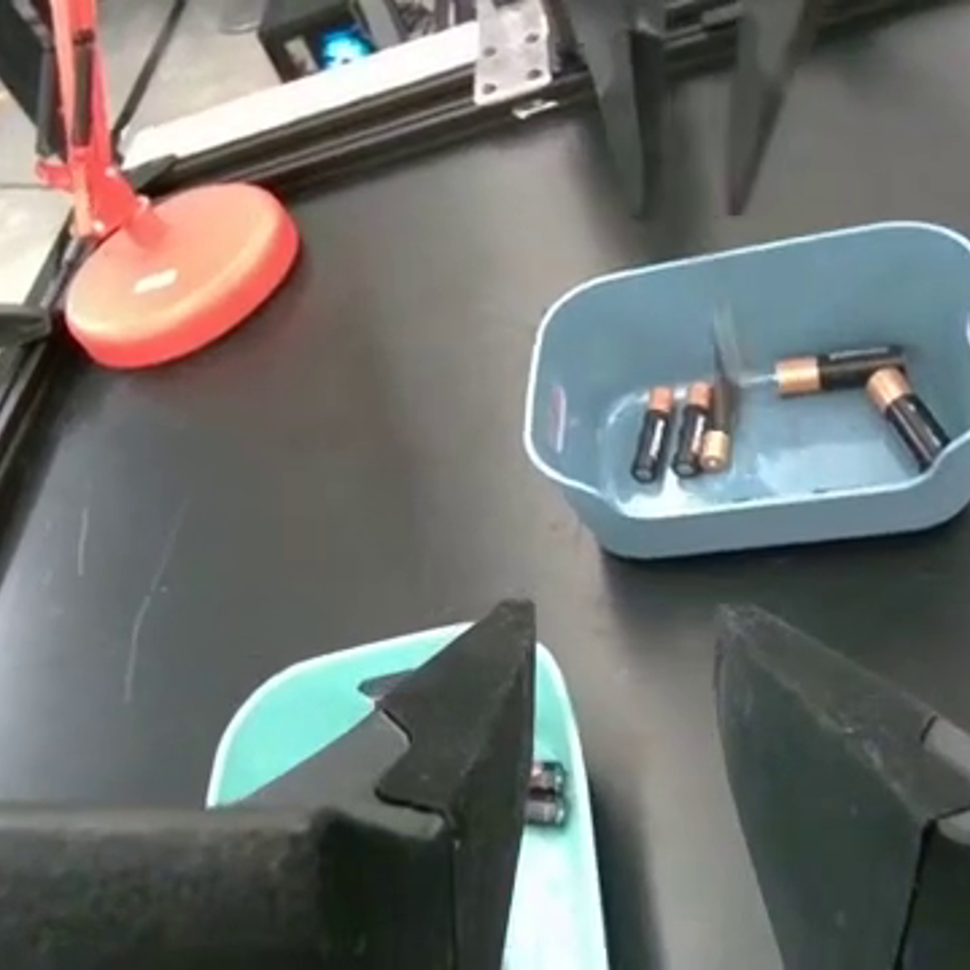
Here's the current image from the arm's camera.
With columns numbered from the right edge, is the column shift that would bring the teal tray at (x=305, y=704) to the centre negative or positive?
1: negative
2: positive
Answer:
1
To tow the blue tray at (x=879, y=284) closer to the centre of the photo, which side of it should the rope be tied to, right or left?
1: right
2: left
Answer:
2
